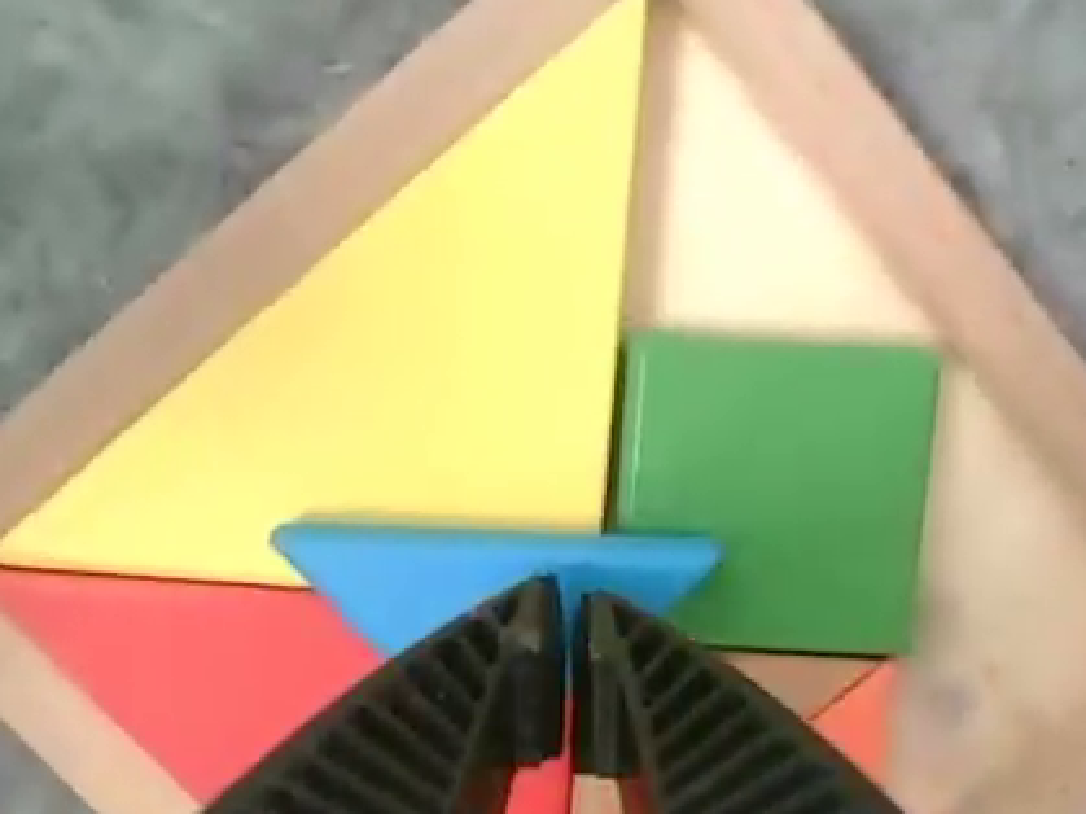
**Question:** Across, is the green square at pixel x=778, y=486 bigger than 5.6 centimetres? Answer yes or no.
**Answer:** no

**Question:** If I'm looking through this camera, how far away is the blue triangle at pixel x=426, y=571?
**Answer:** 13.6 centimetres

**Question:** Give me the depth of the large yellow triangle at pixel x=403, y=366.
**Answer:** 13.8 centimetres

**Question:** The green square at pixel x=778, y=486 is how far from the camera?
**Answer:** 13.6 centimetres

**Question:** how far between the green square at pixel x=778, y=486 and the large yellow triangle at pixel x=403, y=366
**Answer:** 4.6 centimetres

